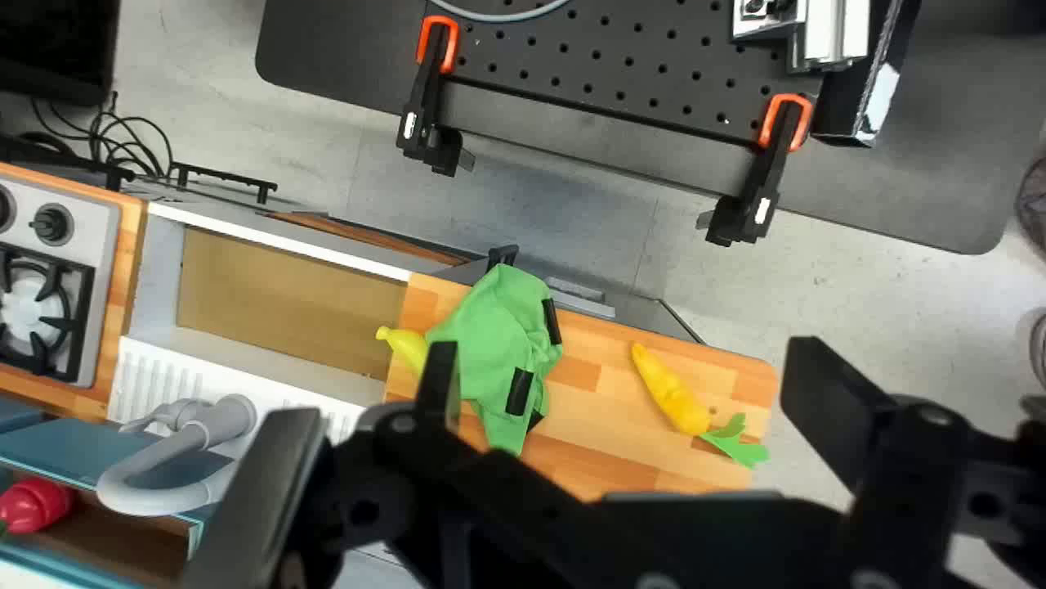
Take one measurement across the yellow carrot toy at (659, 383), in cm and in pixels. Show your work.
Real size: about 10.3 cm
Opposite edges: (630, 350), (703, 432)
Size in pixels = sqrt((703 - 630)^2 + (432 - 350)^2) = 110 px
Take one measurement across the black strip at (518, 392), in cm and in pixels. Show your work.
Real size: about 4.5 cm
Opposite edges: (513, 414), (524, 371)
Size in pixels = sqrt((524 - 513)^2 + (414 - 371)^2) = 44 px
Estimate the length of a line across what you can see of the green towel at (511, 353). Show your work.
Real size: about 14.7 cm
Opposite edges: (472, 288), (547, 412)
Size in pixels = sqrt((547 - 472)^2 + (412 - 288)^2) = 145 px
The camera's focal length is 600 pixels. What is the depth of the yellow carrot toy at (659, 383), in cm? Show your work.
Depth = focal length * real size / size in pixels = 600 * 10.3 / 110 = 56.2 cm
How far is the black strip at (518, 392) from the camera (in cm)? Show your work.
Depth = focal length * real size / size in pixels = 600 * 4.5 / 44 = 61.4 cm
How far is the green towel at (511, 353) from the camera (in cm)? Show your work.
Depth = focal length * real size / size in pixels = 600 * 14.7 / 145 = 60.8 cm
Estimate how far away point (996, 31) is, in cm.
42.0
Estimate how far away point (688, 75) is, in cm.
44.4
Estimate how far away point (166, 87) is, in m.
1.293
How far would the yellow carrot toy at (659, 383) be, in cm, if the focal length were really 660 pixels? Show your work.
Depth = focal length * real size / size in pixels = 660 * 10.3 / 110 = 61.8 cm
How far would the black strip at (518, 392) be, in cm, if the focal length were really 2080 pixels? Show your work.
Depth = focal length * real size / size in pixels = 2080 * 4.5 / 44 = 212.7 cm
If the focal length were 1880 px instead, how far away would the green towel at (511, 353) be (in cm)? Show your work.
Depth = focal length * real size / size in pixels = 1880 * 14.7 / 145 = 190.6 cm
